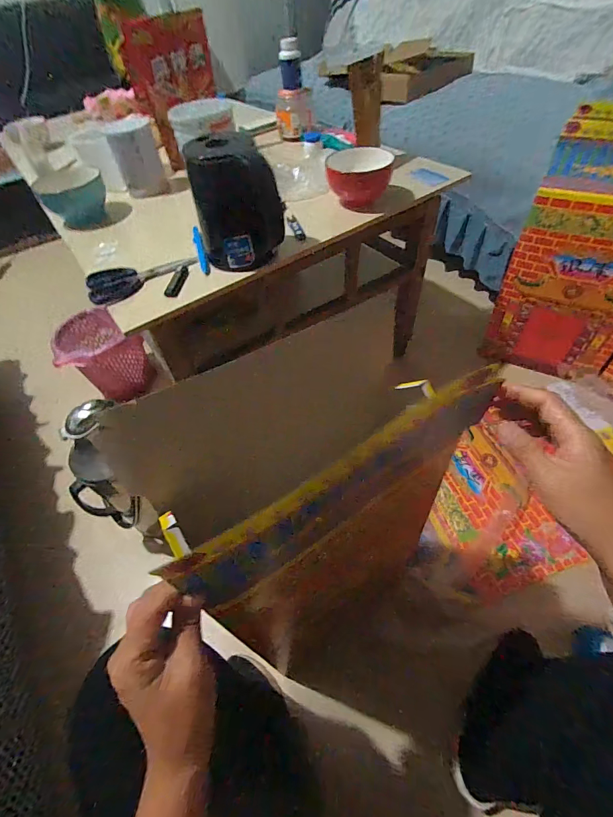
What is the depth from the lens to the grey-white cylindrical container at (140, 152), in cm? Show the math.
Edge pixels: (125, 118), (148, 197)
True size parallel to the image plane ≈ 19.3 cm
Size in pixels = √((148 − 125)² + (197 − 118)²) = 82 px
Focal length ≈ 370 px
Depth = focal length × true size ÷ size in pixels = 370 × 19.3 ÷ 82 = 87.1 cm
